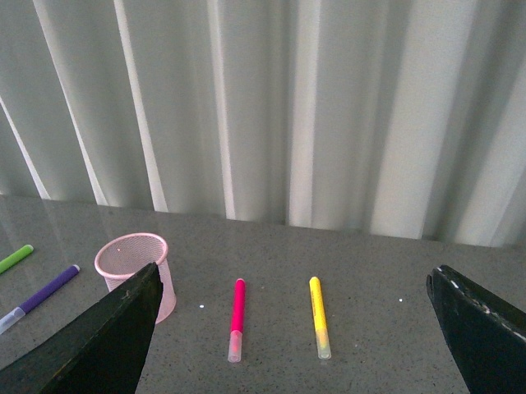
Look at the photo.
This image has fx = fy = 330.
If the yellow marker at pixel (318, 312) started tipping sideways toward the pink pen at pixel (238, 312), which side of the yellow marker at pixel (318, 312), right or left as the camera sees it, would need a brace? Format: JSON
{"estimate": "left"}

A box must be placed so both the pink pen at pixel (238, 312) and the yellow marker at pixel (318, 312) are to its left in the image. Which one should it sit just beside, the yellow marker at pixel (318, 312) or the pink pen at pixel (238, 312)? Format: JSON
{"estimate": "the yellow marker"}

